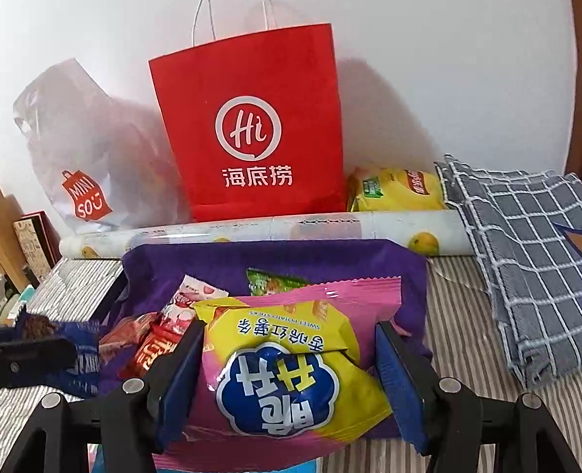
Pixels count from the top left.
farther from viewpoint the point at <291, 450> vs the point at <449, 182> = point at <449, 182>
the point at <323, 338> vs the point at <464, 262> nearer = point at <323, 338>
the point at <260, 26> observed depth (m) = 0.373
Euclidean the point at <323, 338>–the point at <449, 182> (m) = 0.393
